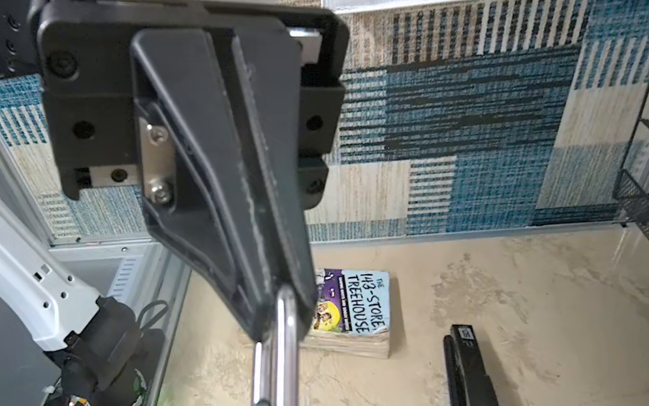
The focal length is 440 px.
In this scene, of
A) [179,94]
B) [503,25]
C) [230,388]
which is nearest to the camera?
[179,94]

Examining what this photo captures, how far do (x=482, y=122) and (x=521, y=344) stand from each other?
0.302m

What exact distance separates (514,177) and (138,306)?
62.1 centimetres

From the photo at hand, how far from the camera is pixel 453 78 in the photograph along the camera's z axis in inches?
25.56

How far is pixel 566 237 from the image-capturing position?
0.705m

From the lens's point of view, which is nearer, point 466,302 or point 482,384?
point 482,384

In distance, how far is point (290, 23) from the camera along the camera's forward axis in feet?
0.516

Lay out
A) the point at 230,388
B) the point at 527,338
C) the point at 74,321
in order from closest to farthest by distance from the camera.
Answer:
1. the point at 74,321
2. the point at 230,388
3. the point at 527,338

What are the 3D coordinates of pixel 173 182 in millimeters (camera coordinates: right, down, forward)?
(-49, -6, 139)

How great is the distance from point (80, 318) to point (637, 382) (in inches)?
24.11

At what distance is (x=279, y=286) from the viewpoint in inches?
3.71

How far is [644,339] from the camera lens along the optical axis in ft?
1.839

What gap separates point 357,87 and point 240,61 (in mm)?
547

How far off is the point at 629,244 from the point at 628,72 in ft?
0.739

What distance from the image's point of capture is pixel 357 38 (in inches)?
24.21

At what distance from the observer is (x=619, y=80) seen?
663 mm

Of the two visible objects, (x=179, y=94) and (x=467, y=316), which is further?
(x=467, y=316)

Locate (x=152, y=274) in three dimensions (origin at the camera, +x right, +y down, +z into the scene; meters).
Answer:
(-0.284, 0.111, 0.692)

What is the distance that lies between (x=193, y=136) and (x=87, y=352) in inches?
16.46

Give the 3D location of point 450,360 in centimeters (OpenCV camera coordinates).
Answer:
(14.7, 17.7, 53.1)

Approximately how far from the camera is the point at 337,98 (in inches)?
6.55

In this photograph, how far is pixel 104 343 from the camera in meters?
0.440
